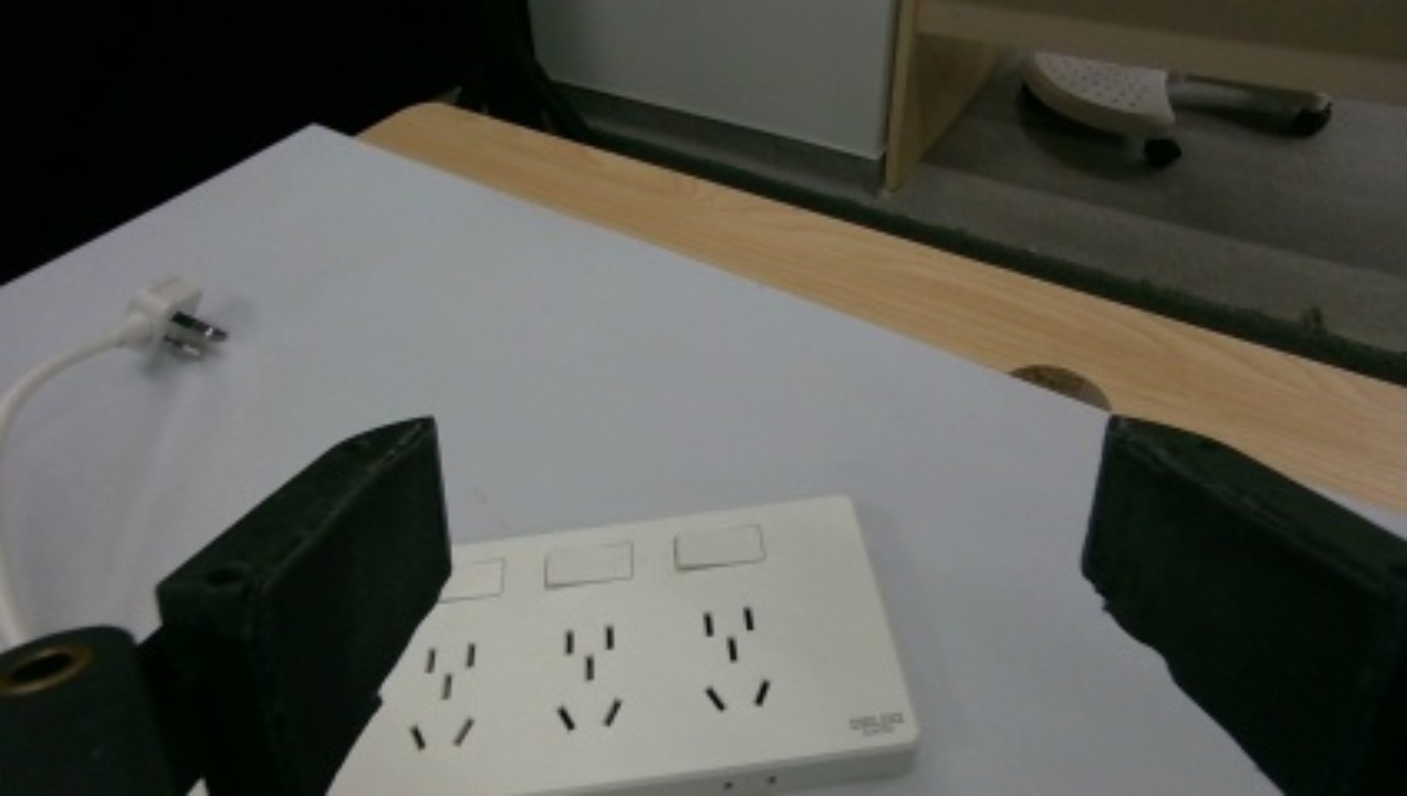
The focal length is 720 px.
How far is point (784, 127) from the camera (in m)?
1.566
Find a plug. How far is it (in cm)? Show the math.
Pixel: (164, 323)
Edge pixels: (172, 347), (184, 279)
Apparent size = sqrt((184 - 172)^2 + (347 - 279)^2) = 69 px
Actual size ≈ 3.6 cm
Depth = focal length * actual size / apparent size = 720 * 3.6 / 69 = 37.6 cm
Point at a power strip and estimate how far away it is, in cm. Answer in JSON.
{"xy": [648, 655], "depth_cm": 21.9}
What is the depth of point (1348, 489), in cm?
28.2
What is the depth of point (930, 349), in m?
0.331
